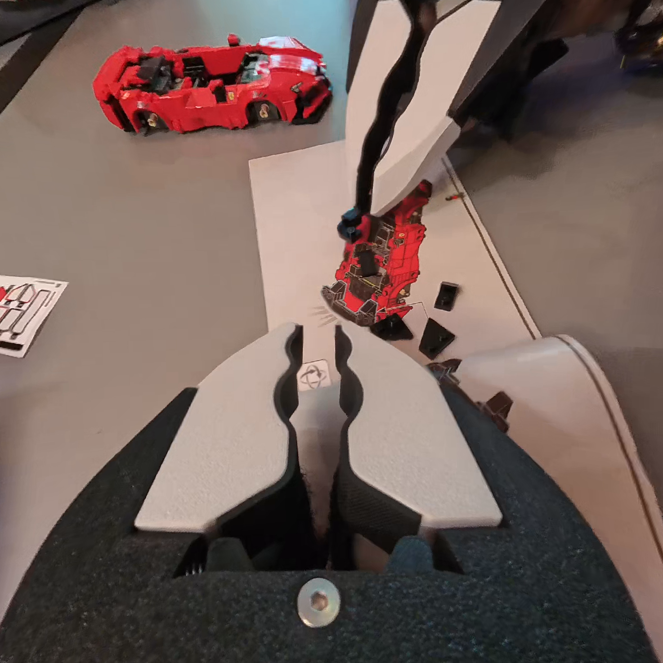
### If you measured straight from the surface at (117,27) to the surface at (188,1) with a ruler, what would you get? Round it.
roughly 8 centimeters

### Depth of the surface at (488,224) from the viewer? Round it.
I'd estimate 21 centimeters.

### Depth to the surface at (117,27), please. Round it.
It's about 39 centimeters away.

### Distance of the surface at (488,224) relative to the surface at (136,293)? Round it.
It's about 21 centimeters.

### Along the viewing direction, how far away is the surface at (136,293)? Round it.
It's roughly 21 centimeters from the lens.

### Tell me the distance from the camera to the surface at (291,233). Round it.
Approximately 22 centimeters.

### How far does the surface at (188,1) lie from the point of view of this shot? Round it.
The camera is 40 centimeters from the surface at (188,1).

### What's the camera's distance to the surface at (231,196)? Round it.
The surface at (231,196) sits about 24 centimeters away.

